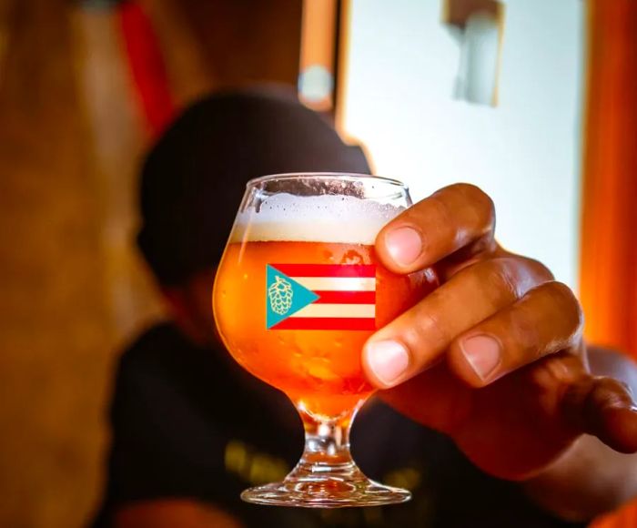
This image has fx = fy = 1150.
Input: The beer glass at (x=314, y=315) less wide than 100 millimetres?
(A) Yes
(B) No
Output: A
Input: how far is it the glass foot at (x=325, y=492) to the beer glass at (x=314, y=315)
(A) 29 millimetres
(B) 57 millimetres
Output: B
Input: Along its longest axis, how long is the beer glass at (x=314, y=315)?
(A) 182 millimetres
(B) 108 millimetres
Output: B
